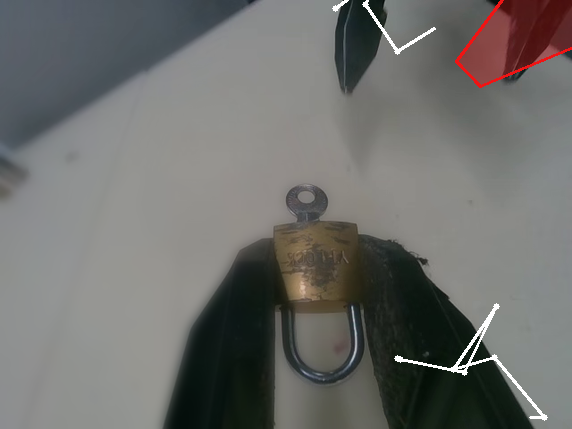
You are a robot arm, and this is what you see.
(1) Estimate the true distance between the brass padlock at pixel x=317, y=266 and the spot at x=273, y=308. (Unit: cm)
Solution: 2.1 centimetres
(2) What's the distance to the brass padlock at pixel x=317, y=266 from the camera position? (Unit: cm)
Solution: 8.7 centimetres
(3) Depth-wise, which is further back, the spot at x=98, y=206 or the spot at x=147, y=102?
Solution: The spot at x=147, y=102
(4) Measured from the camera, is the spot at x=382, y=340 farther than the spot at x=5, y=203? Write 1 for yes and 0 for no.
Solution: 0
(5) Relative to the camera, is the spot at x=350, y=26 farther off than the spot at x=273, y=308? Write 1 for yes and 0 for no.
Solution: 1
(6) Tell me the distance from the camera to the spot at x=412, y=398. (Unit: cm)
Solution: 6.2 centimetres
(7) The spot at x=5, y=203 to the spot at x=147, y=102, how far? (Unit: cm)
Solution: 28.4 centimetres
